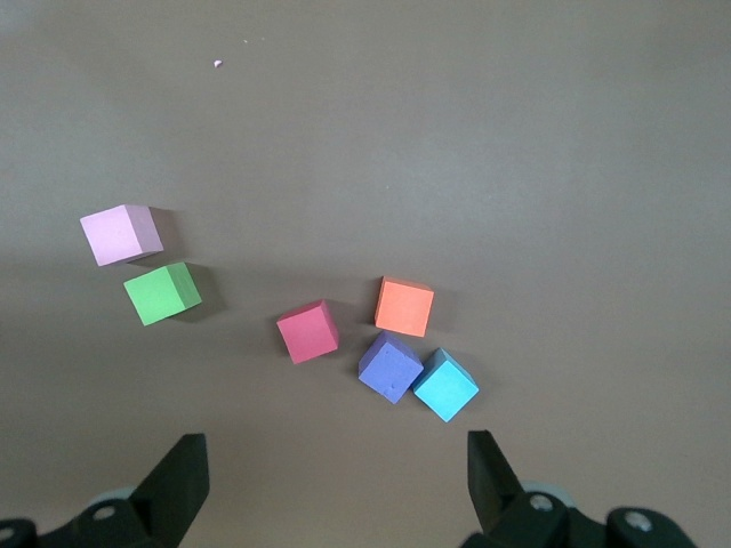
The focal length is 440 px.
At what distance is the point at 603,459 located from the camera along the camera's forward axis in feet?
2.07

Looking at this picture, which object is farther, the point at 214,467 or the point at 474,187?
the point at 214,467

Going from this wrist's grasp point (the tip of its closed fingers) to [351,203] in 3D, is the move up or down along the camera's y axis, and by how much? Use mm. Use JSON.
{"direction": "up", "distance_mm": 156}

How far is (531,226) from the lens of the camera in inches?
23.27

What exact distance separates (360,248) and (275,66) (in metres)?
0.26

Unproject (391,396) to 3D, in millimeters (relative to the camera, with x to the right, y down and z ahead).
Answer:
(29, 153, 559)

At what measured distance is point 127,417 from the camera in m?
0.62

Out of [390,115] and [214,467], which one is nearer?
[390,115]

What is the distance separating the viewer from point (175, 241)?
0.60 metres

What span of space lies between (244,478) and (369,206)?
432mm

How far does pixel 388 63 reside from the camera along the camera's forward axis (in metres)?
0.57

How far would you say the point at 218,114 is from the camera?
0.58 m

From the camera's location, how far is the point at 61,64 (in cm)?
57.1

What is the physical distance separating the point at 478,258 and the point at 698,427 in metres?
0.40

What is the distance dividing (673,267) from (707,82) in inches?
9.50

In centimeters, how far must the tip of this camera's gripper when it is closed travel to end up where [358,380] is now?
46.7

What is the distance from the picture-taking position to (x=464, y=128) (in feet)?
1.89

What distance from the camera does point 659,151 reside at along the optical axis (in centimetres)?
57.7

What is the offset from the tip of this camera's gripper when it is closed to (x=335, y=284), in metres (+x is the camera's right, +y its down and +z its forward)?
(-0.034, -0.047, 0.442)

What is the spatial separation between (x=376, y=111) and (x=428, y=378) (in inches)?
13.85

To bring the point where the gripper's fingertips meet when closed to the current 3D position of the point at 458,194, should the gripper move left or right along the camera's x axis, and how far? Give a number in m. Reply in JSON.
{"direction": "right", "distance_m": 0.131}

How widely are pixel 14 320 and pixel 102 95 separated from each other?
0.33 m

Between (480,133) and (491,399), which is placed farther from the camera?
(491,399)

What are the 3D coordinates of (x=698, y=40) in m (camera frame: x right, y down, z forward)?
(0.421, -0.300, 0.559)

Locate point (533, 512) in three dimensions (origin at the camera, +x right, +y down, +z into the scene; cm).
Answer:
(3.8, 5.4, 10.0)
